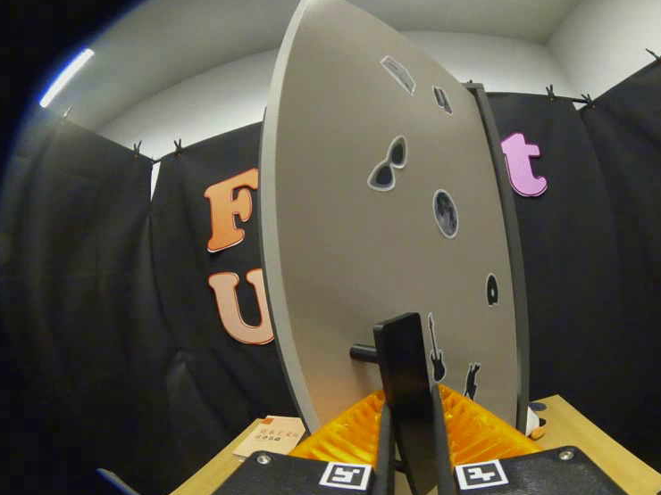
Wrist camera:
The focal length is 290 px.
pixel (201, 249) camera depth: 102.6 centimetres
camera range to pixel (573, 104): 75.0 centimetres
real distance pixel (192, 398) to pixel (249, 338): 42.7 centimetres
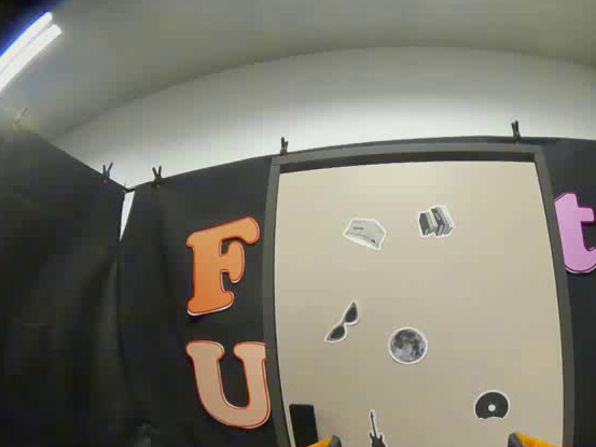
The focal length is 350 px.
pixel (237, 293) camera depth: 101.3 centimetres
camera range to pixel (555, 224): 36.0 centimetres
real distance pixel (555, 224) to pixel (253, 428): 95.0 centimetres
